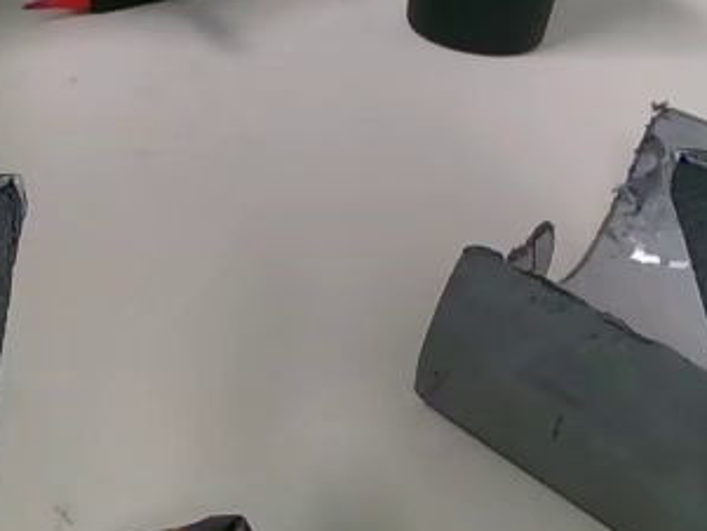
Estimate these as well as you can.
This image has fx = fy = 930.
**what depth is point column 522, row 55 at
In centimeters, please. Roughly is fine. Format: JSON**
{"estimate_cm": 39}

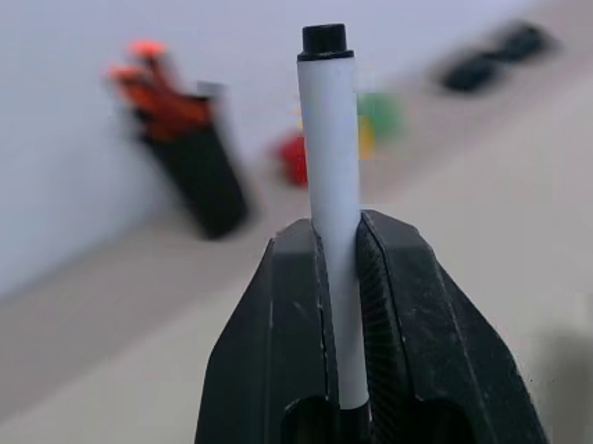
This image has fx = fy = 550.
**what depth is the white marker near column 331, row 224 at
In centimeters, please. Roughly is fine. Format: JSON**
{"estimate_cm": 10}

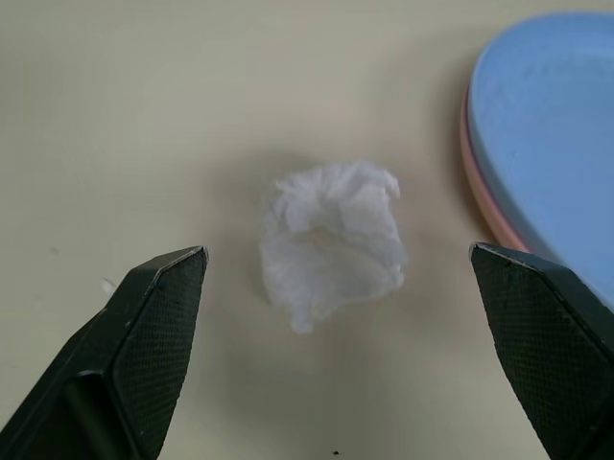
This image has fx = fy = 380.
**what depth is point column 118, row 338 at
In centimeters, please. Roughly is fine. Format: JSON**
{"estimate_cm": 6}

